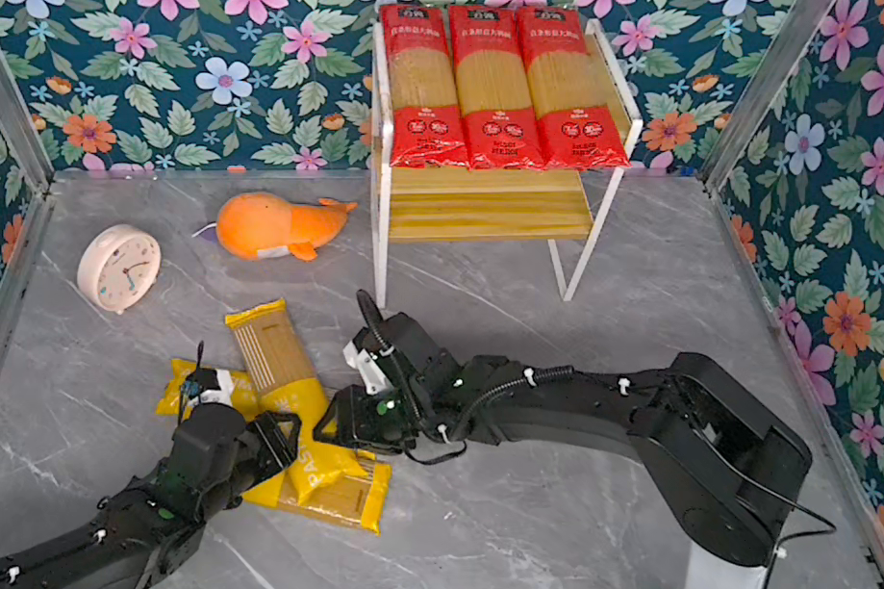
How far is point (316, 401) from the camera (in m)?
0.91
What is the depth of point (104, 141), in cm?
121.8
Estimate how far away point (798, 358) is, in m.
1.06
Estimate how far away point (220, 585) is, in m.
0.82
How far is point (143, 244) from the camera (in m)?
1.04
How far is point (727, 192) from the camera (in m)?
1.25
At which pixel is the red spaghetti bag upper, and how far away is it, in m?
(581, 125), 0.778 m
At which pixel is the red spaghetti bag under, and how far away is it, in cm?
(492, 64), 85.4 cm
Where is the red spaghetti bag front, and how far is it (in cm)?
(428, 131), 77.5 cm
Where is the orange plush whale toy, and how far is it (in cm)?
(259, 224), 106.8 cm
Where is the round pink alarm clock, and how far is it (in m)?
(120, 265), 1.013 m
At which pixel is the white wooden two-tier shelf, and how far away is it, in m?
(565, 210), 0.972 m
